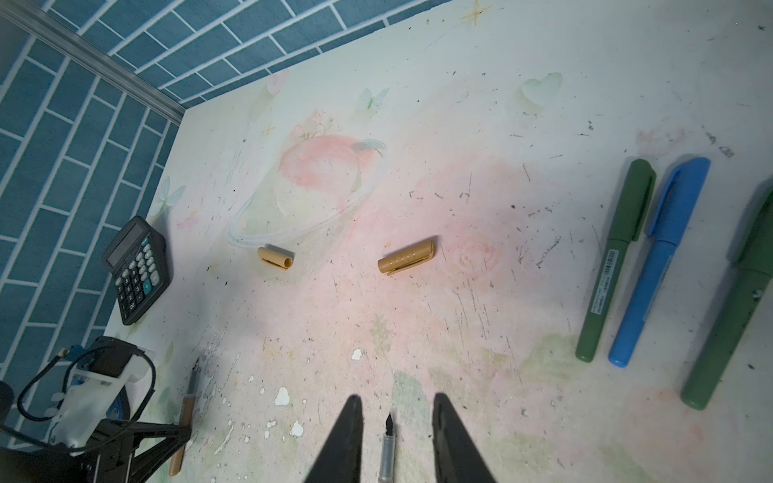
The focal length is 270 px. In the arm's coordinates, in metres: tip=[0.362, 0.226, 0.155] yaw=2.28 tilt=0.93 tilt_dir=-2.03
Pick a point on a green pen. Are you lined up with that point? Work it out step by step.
Green pen: pixel (640, 178)
Spot straight below the gripper: (475, 383)
Offset right in the picture ~ 0.130 m
Offset up in the picture ~ 0.126 m
Picture right, in the arm's axes = (cos(yaw), sin(yaw)) = (cos(2.28), sin(2.28)) = (-0.651, 0.759)
Picture up, in the arm's axes = (-sin(yaw), cos(yaw)) = (-0.759, -0.651)
Move = offset right * picture right + offset up * picture up = 0.130 * (-0.651, 0.759) + 0.126 * (-0.759, -0.651) = (-0.180, 0.017) m
New position = tip + move = (0.362, 0.226) + (-0.180, 0.017) = (0.182, 0.243) m
Distance to move = sqrt((-0.180)**2 + 0.017**2) = 0.181 m
Lined up (within 0.02 m)? 0.181 >= 0.02, so no
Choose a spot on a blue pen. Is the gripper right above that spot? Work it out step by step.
Blue pen: pixel (677, 202)
Spot straight below the gripper: (475, 383)
Offset right in the picture ~ 0.145 m
Offset up in the picture ~ 0.104 m
Picture right, in the arm's axes = (cos(yaw), sin(yaw)) = (cos(2.28), sin(2.28)) = (-0.651, 0.759)
Picture up, in the arm's axes = (-sin(yaw), cos(yaw)) = (-0.759, -0.651)
Move = offset right * picture right + offset up * picture up = 0.145 * (-0.651, 0.759) + 0.104 * (-0.759, -0.651) = (-0.173, 0.042) m
New position = tip + move = (0.362, 0.226) + (-0.173, 0.042) = (0.189, 0.268) m
Distance to move = sqrt((-0.173)**2 + 0.042**2) = 0.178 m
Lined up (within 0.02 m)? 0.178 >= 0.02, so no
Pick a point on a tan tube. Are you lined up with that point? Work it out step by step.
Tan tube: pixel (420, 252)
Spot straight below the gripper: (475, 383)
Offset right in the picture ~ -0.036 m
Offset up in the picture ~ 0.103 m
Picture right, in the arm's axes = (cos(yaw), sin(yaw)) = (cos(2.28), sin(2.28)) = (-0.651, 0.759)
Picture up, in the arm's axes = (-sin(yaw), cos(yaw)) = (-0.759, -0.651)
Move = offset right * picture right + offset up * picture up = -0.036 * (-0.651, 0.759) + 0.103 * (-0.759, -0.651) = (-0.055, -0.094) m
New position = tip + move = (0.362, 0.226) + (-0.055, -0.094) = (0.307, 0.132) m
Distance to move = sqrt((-0.055)**2 + (-0.094)**2) = 0.109 m
Lined up (within 0.02 m)? 0.109 >= 0.02, so no
